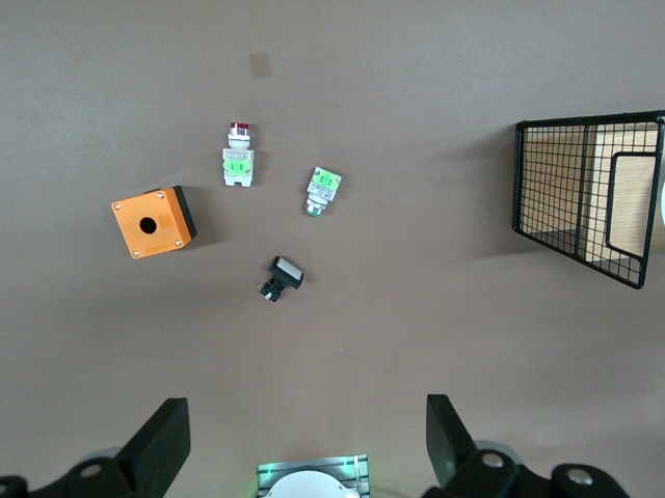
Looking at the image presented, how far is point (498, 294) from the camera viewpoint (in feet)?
2.08

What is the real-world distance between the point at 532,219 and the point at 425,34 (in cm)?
29.1

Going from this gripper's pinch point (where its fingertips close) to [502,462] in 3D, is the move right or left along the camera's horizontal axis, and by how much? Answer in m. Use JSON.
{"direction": "right", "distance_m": 0.053}

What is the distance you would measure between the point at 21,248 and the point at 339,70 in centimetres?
52.0

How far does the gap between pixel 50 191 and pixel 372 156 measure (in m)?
0.45

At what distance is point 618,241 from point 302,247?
15.42 inches

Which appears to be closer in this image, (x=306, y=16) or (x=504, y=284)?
(x=306, y=16)

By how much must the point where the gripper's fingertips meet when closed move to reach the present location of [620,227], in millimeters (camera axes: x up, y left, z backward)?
(90, -318, -266)

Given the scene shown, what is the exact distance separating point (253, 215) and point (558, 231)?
42.0 centimetres

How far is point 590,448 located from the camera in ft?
2.38

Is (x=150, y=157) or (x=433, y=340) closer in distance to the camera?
(x=150, y=157)

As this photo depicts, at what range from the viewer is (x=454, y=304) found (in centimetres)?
63.4

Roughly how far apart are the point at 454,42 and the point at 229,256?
43.0cm

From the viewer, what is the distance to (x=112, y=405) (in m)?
0.66

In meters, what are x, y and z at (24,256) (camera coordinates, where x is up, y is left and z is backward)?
(-0.005, 0.454, -0.582)

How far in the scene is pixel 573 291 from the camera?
63.7 centimetres

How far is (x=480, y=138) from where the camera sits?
566 millimetres

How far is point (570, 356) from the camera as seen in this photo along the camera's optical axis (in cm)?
67.0

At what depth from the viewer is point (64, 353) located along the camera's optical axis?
2.059 feet

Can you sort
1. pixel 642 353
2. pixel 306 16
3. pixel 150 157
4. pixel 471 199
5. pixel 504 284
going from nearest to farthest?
1. pixel 306 16
2. pixel 150 157
3. pixel 471 199
4. pixel 504 284
5. pixel 642 353

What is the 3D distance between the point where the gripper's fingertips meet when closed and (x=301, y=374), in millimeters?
512

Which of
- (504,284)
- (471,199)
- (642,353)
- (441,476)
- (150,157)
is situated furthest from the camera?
(642,353)

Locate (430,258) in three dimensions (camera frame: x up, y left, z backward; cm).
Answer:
(-0.8, -14.4, -61.1)

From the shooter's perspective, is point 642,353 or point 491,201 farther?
point 642,353

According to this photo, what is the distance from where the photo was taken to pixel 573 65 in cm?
54.4

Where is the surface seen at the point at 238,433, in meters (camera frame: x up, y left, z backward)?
(-0.306, 0.166, -0.683)

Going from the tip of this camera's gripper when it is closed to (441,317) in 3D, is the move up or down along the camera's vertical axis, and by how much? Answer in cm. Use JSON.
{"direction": "down", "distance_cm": 4.0}
